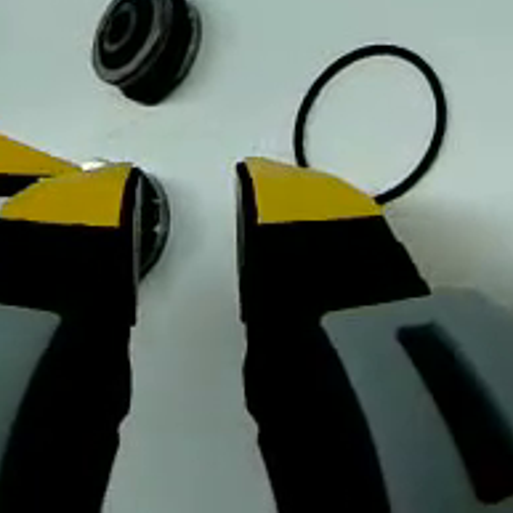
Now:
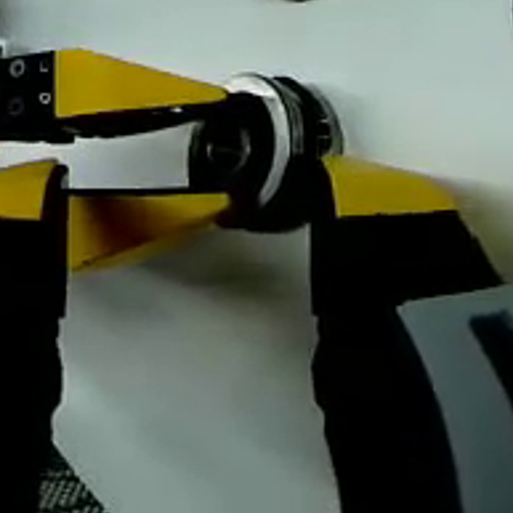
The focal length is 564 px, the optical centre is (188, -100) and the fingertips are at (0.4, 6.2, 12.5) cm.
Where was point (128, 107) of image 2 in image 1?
[7, 173]
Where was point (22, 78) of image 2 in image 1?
out of view
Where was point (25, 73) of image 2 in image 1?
out of view
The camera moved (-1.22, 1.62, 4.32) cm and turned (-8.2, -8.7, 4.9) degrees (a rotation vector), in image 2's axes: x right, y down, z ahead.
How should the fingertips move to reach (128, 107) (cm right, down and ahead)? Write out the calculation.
Match in image 1: (7, 173)
Lens distortion: too large to triangulate
Estimated depth ≈ 13.5 cm
Right of the camera ≈ -1.5 cm
Down from the camera ≈ 5.2 cm
From the fingertips = (right, down, depth) - fingertips = (-1.5, 5.2, 13.5) - (0.4, 6.2, 12.5) = (-1.9, -1.0, 1.0) cm
If I closed now, would that point be between the fingertips? maybe
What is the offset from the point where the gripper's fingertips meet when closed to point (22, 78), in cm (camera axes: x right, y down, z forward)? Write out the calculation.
Match in image 1: out of view, so can't triangulate
Estimated depth ≈ 15.0 cm
Right of the camera ≈ -4.7 cm
Down from the camera ≈ 5.1 cm
From the fingertips = (right, down, depth) - fingertips = (-4.7, 5.1, 15.0) - (0.4, 6.2, 12.5) = (-5.1, -1.1, 2.5) cm
If I closed now, would that point be between the fingertips? no
